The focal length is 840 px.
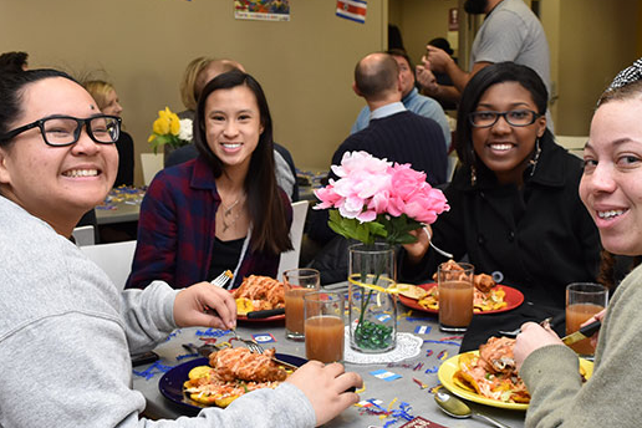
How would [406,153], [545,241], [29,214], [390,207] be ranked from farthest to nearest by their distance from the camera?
[406,153], [545,241], [390,207], [29,214]

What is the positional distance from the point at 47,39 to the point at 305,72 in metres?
1.96

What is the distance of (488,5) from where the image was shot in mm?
5054

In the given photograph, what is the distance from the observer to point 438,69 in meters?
5.31

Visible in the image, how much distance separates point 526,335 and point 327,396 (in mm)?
368

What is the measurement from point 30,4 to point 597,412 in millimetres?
4527

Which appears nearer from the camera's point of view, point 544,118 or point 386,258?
point 386,258

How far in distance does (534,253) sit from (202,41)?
377 cm

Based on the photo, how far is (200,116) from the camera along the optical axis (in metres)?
2.61

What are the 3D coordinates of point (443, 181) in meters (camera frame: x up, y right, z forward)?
(0.16, 0.58, 4.01)

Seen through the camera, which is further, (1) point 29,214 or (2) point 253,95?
(2) point 253,95

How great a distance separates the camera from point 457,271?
1.92 meters

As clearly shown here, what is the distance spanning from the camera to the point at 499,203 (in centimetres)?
239

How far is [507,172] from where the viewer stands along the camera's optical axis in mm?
2387

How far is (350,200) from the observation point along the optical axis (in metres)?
1.65

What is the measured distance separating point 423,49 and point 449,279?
729cm

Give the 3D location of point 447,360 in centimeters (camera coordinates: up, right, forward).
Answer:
(-28, 25, 165)

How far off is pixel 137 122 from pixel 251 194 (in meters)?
2.97

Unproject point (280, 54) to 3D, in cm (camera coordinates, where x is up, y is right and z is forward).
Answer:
(115, -29, 600)

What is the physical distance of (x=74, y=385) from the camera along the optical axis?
3.78ft

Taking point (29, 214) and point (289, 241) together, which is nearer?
point (29, 214)

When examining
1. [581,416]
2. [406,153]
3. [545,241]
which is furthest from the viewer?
[406,153]

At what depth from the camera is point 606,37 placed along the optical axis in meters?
8.68
